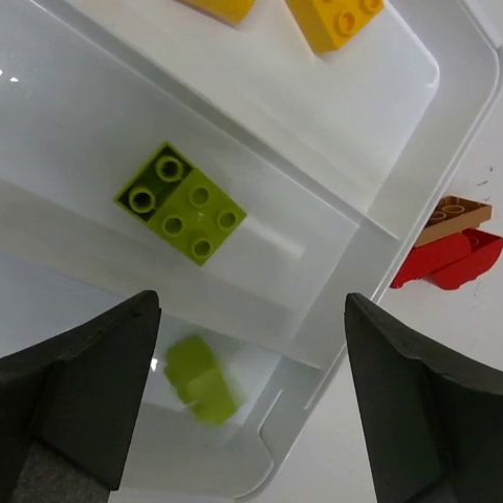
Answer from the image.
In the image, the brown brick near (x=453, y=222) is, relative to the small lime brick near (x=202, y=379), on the right.
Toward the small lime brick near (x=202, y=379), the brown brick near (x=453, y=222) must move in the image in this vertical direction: down.
